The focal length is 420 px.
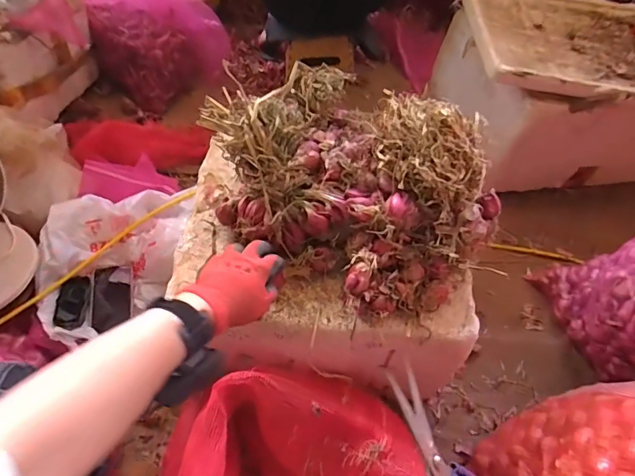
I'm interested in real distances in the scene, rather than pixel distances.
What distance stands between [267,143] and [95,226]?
519 millimetres

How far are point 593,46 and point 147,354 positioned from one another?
1.249 meters

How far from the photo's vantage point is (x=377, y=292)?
22.14 inches

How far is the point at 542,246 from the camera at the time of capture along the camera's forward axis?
1.122 meters

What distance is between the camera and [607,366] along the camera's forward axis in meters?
0.813

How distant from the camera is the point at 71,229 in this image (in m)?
0.855

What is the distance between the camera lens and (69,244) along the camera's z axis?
2.759ft

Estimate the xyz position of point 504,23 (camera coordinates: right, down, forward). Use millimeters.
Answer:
(459, -525, 1027)

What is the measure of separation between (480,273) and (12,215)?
1.056m

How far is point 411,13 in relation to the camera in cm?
162.3

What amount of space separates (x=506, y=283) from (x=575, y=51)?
59.7 cm

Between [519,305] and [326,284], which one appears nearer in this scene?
[326,284]

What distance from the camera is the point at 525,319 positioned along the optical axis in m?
1.001

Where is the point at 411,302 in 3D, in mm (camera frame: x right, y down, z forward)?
(130, 89, 580)

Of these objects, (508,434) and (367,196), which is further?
(508,434)

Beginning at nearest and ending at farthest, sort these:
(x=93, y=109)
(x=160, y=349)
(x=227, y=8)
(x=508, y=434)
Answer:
(x=160, y=349), (x=508, y=434), (x=93, y=109), (x=227, y=8)

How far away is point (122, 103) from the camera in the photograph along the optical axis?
1324mm

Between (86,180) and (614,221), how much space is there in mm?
1417

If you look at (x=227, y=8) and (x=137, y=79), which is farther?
(x=227, y=8)

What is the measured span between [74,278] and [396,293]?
2.223 ft

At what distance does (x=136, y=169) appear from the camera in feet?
3.299

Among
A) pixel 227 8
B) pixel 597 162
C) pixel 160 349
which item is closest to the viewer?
pixel 160 349

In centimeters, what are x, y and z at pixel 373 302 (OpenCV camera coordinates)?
(7.5, 8.7, 56.4)
